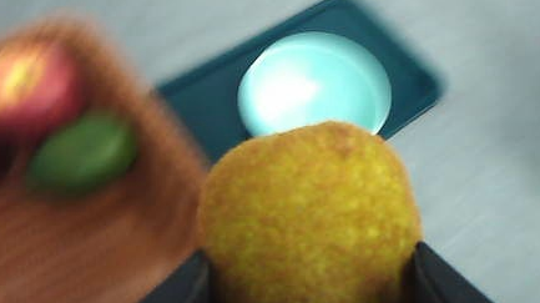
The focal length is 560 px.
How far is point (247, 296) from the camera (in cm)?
10.4
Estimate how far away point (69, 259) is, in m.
0.425
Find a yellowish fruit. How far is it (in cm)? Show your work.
Position in the image: (312, 264)
Edge pixels: (213, 273), (403, 273)
Apparent span = 403 - 213 = 190 px
Actual span ≈ 3.6 cm
Depth = focal length * actual span / apparent span = 560 * 3.6 / 190 = 10.6 cm
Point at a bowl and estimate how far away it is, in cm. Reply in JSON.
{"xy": [314, 82], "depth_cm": 53.3}
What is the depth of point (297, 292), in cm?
10.2
